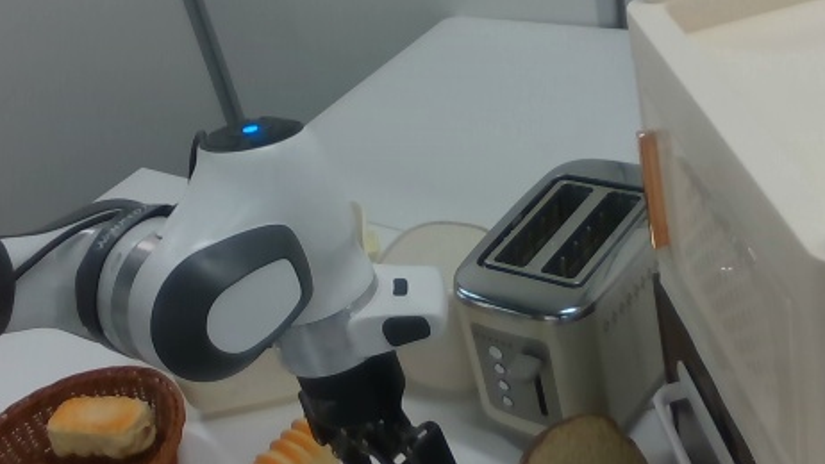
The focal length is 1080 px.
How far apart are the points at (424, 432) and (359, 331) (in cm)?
9.7
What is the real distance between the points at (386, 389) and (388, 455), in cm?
5.8
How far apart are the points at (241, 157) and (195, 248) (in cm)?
6.4
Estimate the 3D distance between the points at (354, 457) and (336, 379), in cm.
14.3
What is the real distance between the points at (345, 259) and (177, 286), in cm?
13.1
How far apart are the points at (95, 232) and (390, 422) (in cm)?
25.0
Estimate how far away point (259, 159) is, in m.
0.675
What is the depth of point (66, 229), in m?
0.721
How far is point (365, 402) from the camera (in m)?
0.775
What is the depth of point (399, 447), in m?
0.798
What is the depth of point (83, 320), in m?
0.707
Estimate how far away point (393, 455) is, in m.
0.810
